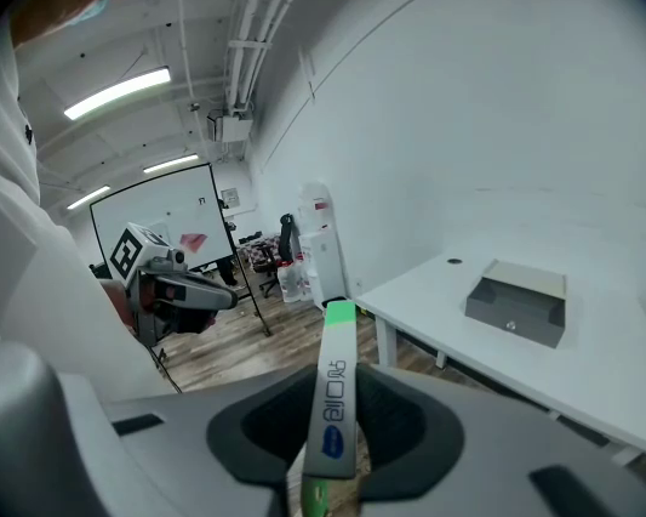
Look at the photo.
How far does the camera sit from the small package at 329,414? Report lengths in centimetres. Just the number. 7
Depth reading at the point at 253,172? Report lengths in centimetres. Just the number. 427
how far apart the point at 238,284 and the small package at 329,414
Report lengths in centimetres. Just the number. 353
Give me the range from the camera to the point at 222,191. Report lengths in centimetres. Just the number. 463
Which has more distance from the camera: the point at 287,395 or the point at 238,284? point at 238,284
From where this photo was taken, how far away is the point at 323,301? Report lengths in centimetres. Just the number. 179
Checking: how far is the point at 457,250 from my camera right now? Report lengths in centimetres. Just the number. 77
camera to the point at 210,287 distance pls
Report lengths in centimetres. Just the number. 22
